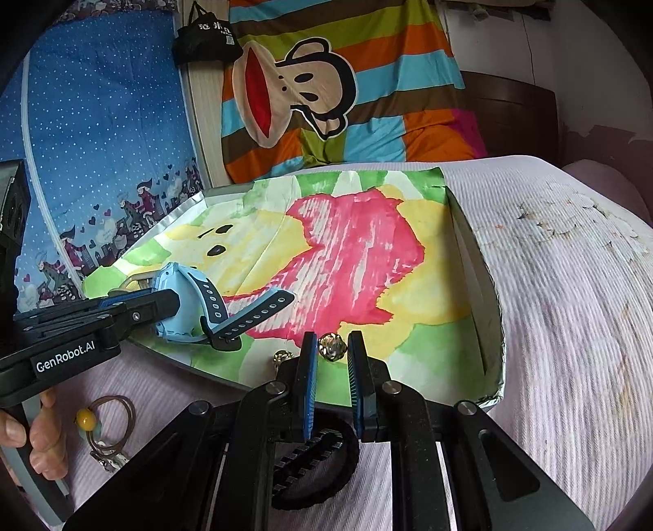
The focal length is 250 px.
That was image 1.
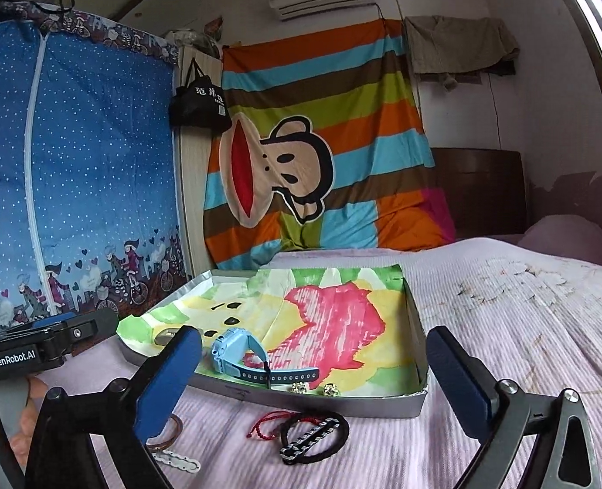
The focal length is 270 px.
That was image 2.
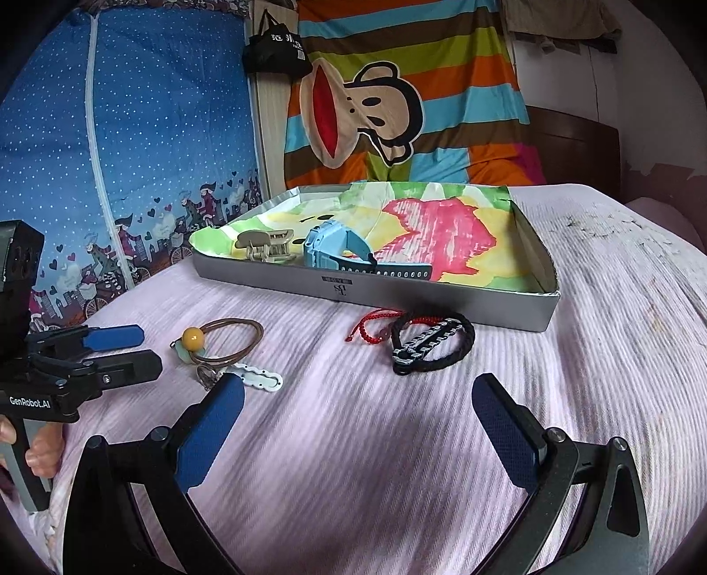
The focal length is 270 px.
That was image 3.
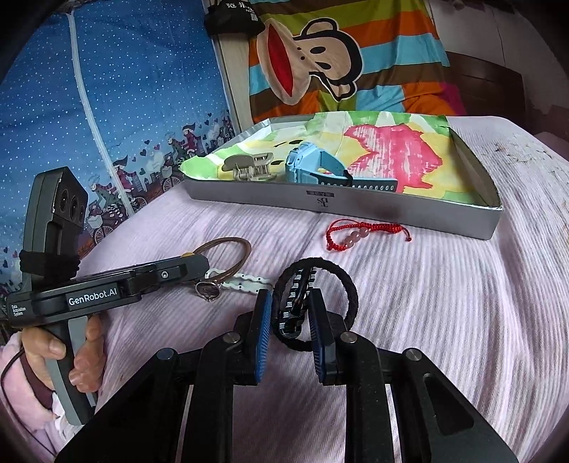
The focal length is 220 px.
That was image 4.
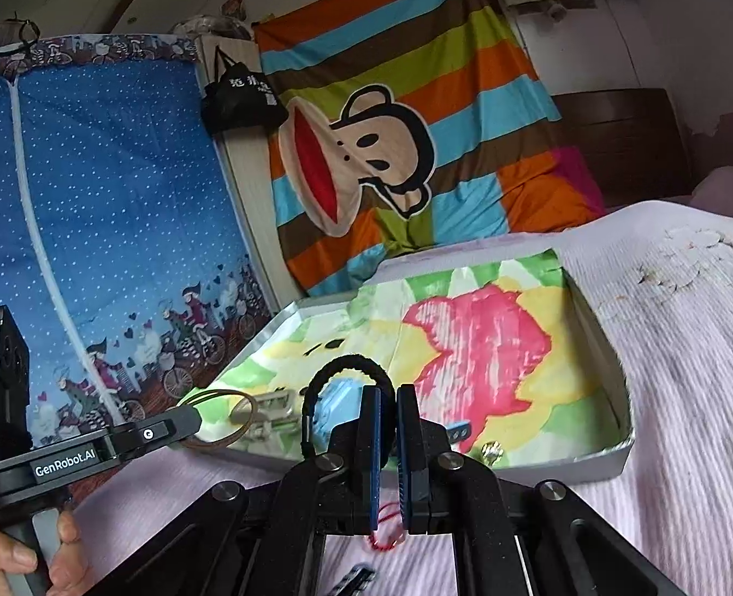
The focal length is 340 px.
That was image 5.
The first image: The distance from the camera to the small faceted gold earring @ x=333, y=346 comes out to 133 millimeters.
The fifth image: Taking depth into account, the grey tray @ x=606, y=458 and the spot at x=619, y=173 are 1524 millimeters apart.
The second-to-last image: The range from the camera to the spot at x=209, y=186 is 224 millimeters.
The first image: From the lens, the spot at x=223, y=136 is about 1120 millimeters away.
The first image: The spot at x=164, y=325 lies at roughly 136 millimeters from the camera.
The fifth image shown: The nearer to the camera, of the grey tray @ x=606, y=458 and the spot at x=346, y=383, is the grey tray @ x=606, y=458.
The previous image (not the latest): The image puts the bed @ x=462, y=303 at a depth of 96 millimeters.
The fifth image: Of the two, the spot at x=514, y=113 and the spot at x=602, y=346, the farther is the spot at x=514, y=113.
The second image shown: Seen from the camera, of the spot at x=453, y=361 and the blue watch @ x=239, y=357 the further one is the blue watch @ x=239, y=357.
